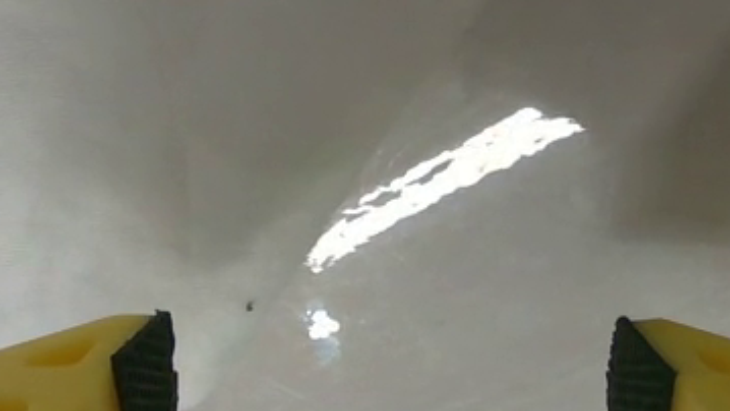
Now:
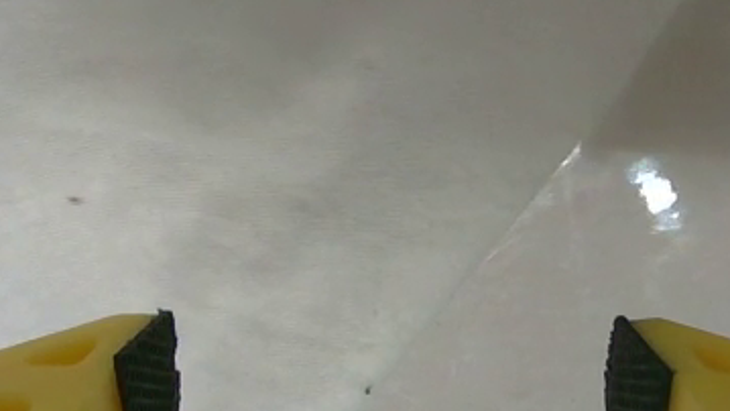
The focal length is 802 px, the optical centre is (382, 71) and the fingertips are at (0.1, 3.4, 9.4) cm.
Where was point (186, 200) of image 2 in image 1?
[50, 85]
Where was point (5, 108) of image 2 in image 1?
out of view
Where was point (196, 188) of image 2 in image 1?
[60, 71]
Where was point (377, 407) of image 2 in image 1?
[266, 329]
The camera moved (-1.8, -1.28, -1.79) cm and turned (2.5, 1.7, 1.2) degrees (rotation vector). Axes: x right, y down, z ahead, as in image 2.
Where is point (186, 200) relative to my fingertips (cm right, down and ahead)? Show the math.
Same point in image 1: (50, 85)
Lens distortion: small
Corrected for the turn = (50, 85) rotated by (-2.5, -1.7, -1.2) degrees = (22, 128)
Parallax in x = 22 − 186 = -164 px
Pixels from centre = 22 − 382 = -360 px
Depth = (focal length × move right − pixels from centre × move ahead) ÷ parallax = (802 × (-1.8) − (-360) × (-1.79)) ÷ (-164) = (-1443.6 − 644.4) ÷ (-164) = -2088 ÷ (-164) = 12.7 cm
Right of the camera = (x − centre x) × depth ÷ focal length = (186 − 382) × 12.7 ÷ 802 = -3.1 cm
Down from the camera = (y − centre y) × depth ÷ focal length = (200 − 71) × 12.7 ÷ 802 = 2.0 cm
Offset = (right, down, depth) − fingertips = (-3.1, 2.0, 12.7) − (0.1, 3.4, 9.4) = (-3.2, -1.4, 3.3) cm
Between the fingers? no
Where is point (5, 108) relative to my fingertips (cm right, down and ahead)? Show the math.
Same point in image 1: out of view, so can't triangulate
Depth ≈ 12.7 cm
Right of the camera = (x − centre x) × depth ÷ focal length = (5 − 382) × 12.7 ÷ 802 = -6.0 cm
Down from the camera = (y − centre y) × depth ÷ focal length = (108 − 71) × 12.7 ÷ 802 = 0.6 cm
Offset = (right, down, depth) − fingertips = (-6.0, 0.6, 12.7) − (0.1, 3.4, 9.4) = (-6.1, -2.8, 3.3) cm
Between the fingers? no
